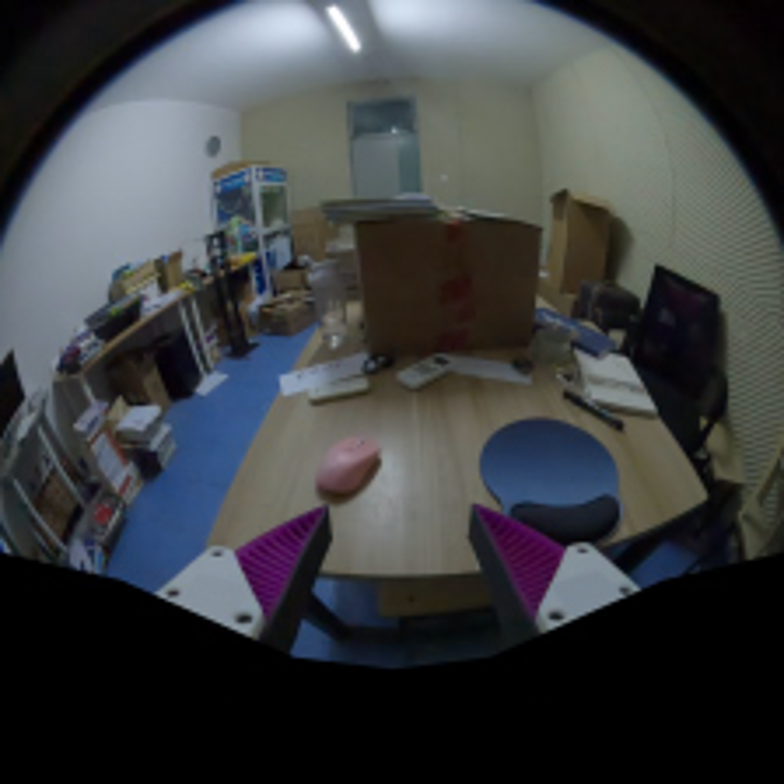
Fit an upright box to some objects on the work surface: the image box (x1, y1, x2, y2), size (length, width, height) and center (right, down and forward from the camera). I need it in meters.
1. pink computer mouse: [315, 438, 382, 494], [0.101, 0.058, 0.035], [-0.061, 0.104, 0.420] m

